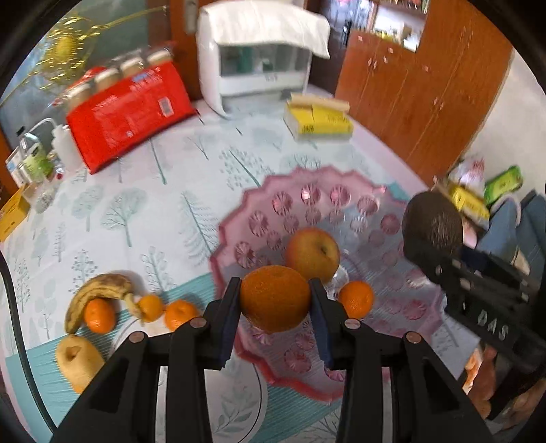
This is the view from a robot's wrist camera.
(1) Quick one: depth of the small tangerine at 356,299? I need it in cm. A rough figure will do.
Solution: Roughly 21 centimeters.
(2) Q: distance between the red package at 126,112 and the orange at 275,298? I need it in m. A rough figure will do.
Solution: Straight line: 0.46 meters.
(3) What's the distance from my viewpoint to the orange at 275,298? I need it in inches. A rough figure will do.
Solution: Estimated at 4 inches.
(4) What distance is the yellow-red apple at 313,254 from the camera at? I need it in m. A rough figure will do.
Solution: 0.21 meters, roughly.
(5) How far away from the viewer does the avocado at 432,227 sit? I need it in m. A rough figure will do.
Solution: 0.12 meters from the camera.
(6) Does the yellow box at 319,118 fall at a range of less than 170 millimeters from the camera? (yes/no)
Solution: no
